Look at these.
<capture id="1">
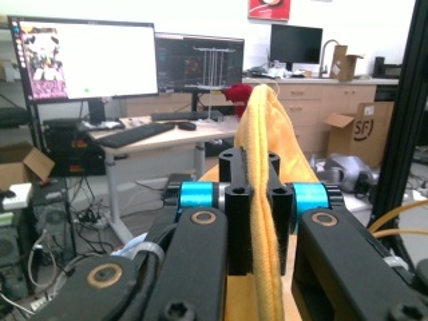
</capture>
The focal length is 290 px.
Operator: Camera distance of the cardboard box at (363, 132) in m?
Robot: 2.70 metres.
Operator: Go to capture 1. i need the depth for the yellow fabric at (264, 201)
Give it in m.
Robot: 0.08 metres.
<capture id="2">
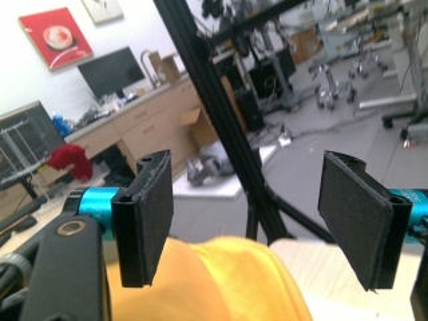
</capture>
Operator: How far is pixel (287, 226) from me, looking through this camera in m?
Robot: 1.49 metres.
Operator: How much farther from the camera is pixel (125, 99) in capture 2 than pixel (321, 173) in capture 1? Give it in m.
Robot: 0.65 metres.
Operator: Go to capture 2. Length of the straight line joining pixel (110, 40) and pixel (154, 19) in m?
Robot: 0.72 metres.
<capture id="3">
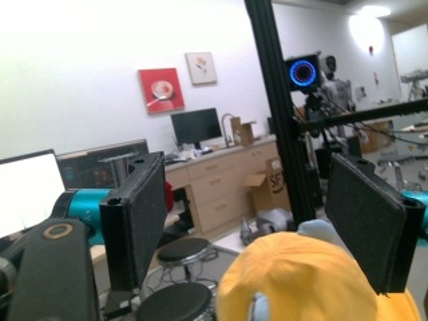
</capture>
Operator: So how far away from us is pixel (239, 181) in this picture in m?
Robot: 3.21 metres.
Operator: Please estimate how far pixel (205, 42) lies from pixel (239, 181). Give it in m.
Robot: 1.96 metres.
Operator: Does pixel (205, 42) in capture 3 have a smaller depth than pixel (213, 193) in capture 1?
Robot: No.
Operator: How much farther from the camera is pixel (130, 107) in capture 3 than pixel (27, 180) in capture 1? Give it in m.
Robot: 1.18 metres.
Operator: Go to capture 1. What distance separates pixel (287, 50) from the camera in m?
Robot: 3.03 metres.
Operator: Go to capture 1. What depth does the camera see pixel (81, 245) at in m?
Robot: 1.60 metres.
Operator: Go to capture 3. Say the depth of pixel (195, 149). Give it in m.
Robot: 3.36 metres.
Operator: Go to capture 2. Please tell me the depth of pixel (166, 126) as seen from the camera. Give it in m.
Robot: 2.92 metres.
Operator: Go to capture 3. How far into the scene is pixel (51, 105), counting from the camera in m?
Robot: 2.75 metres.
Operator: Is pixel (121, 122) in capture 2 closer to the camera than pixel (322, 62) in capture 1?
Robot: Yes.
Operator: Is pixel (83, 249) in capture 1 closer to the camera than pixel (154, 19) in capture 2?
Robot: Yes.
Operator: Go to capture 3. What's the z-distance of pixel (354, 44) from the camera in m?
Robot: 5.49 metres.
